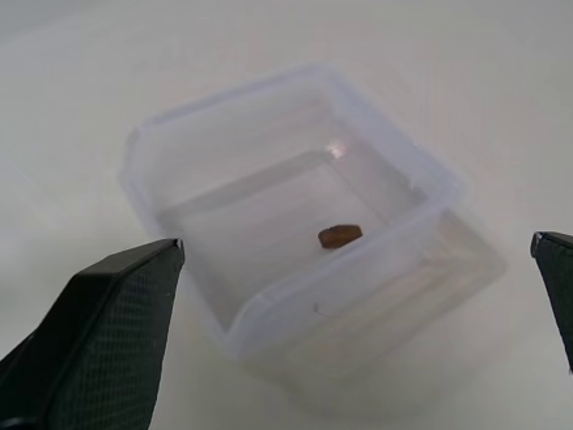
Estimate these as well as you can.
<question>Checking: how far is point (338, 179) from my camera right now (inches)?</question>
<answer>Roughly 10 in from the viewpoint.</answer>
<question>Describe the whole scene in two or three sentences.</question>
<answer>A translucent, open plastic container sits on a plain whitish surface, with a small brown object lying inside it. Dark gripper fingers show at the left and right edges of the photo.</answer>
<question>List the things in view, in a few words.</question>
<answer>Clear plastic container, small brown object, dark gripper fingers, whitish surface</answer>
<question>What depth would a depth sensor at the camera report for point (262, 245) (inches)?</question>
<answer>It's 9 in away.</answer>
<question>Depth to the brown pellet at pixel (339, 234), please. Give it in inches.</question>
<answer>It's 9 in away.</answer>
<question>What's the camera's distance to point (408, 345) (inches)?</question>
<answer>Maybe 8 in.</answer>
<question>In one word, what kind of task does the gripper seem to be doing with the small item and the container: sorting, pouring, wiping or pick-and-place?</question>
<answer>Pick-and-place</answer>
